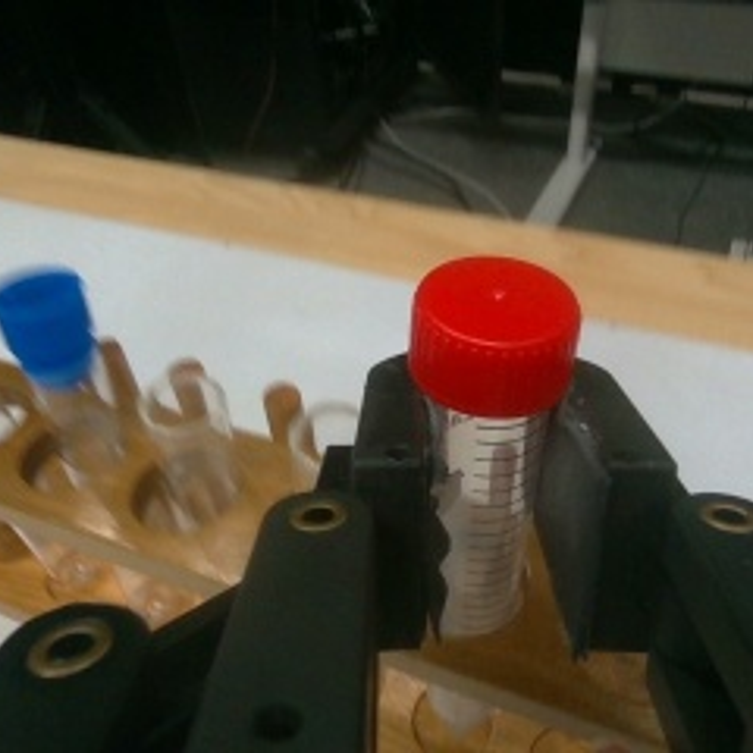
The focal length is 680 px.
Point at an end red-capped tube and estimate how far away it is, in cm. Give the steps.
Pixel: (497, 318)
Edges: (412, 337), (575, 337)
Apparent span = 575 - 412 = 163 px
True span ≈ 1.7 cm
Depth = focal length × true span / apparent span = 680 × 1.7 / 163 = 7.1 cm
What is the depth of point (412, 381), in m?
0.08
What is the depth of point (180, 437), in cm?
12.0
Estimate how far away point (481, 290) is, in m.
0.07
